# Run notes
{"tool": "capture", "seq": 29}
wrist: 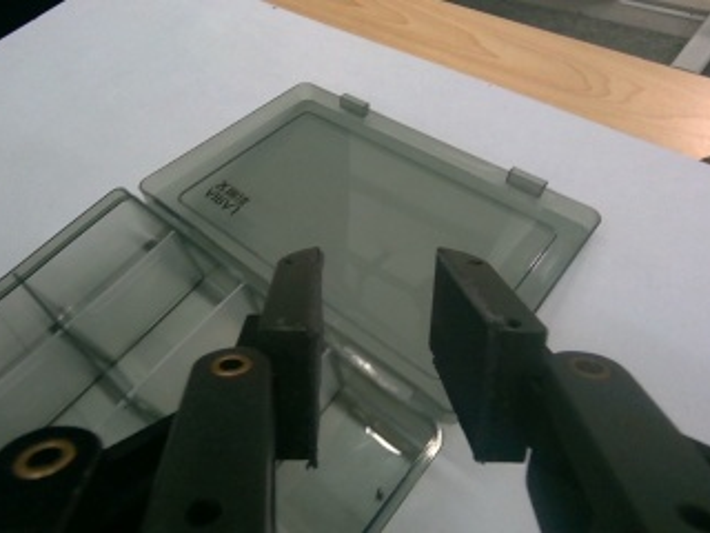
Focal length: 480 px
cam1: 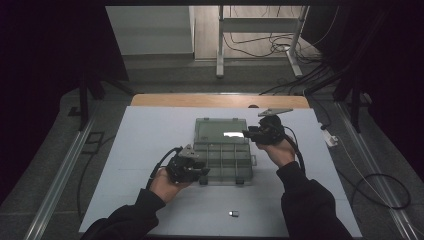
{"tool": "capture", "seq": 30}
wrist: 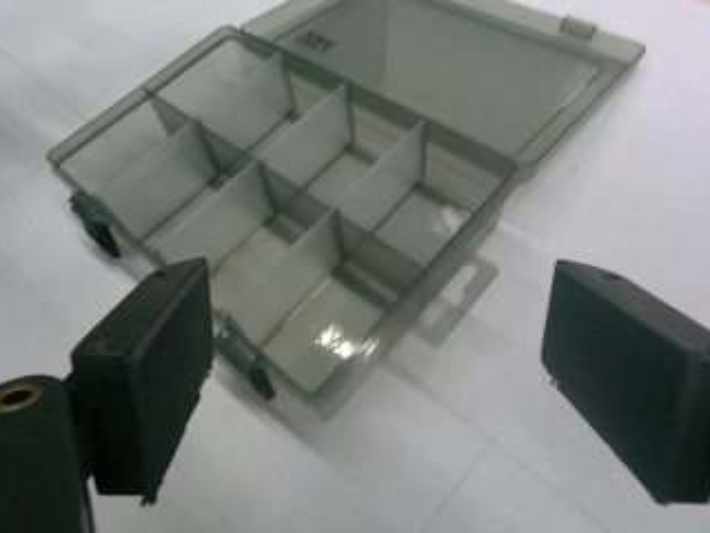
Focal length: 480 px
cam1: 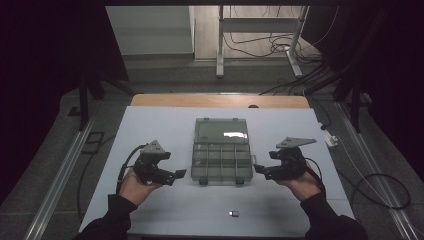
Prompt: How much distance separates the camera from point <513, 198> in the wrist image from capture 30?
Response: About 24.8 cm

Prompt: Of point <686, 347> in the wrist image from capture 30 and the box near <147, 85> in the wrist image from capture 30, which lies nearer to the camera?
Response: Point <686, 347> in the wrist image from capture 30

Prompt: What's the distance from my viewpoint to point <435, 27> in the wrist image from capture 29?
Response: About 38.9 cm

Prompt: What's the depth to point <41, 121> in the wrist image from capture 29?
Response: About 34.7 cm

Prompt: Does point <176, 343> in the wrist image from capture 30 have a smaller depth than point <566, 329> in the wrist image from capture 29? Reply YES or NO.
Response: YES

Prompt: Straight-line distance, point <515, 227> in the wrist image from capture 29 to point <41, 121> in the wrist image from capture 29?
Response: About 34.2 cm

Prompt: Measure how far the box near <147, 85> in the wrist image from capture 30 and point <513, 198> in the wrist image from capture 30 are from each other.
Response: About 20.6 cm

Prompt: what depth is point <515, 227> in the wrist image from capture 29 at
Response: About 25.2 cm

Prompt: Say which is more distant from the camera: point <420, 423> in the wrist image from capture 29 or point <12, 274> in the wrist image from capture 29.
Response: Point <12, 274> in the wrist image from capture 29

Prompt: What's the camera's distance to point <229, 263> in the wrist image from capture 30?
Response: About 24.4 cm

